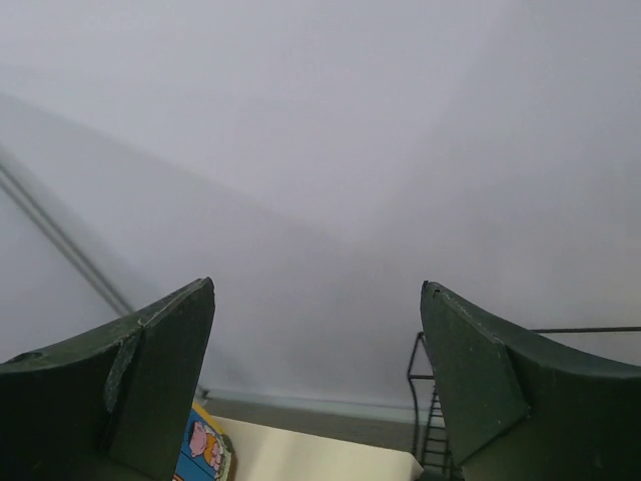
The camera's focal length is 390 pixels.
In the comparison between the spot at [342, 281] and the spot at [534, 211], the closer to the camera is the spot at [534, 211].
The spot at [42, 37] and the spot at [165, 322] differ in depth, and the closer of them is the spot at [165, 322].
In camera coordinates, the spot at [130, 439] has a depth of 8.6 cm.
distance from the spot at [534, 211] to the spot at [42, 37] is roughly 66.7 cm
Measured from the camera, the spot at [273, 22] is 41.4 cm away.
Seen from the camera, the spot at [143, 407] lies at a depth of 9.1 cm.
